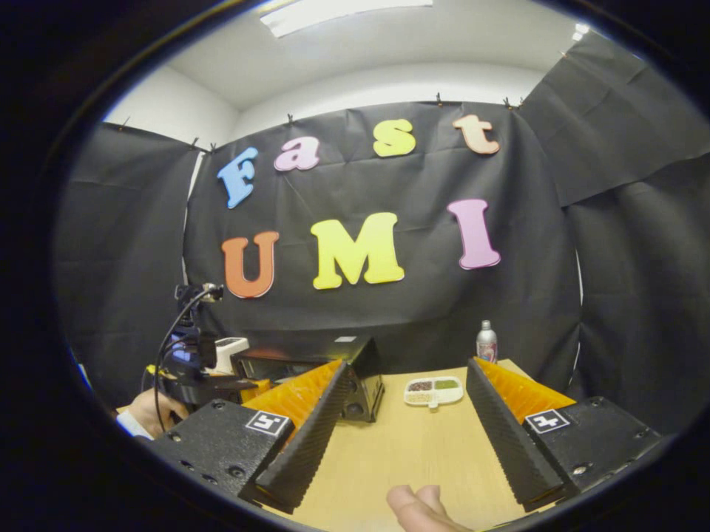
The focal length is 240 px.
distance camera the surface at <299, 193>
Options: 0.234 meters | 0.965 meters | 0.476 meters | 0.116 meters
0.965 meters
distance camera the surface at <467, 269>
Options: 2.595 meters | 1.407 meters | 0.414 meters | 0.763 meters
0.763 meters
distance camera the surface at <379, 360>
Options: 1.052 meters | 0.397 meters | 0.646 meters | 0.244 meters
0.646 meters
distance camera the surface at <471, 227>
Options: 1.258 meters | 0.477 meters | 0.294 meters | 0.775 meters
0.775 meters
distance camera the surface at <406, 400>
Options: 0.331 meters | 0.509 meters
0.509 meters
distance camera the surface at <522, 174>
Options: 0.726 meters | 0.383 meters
0.726 meters
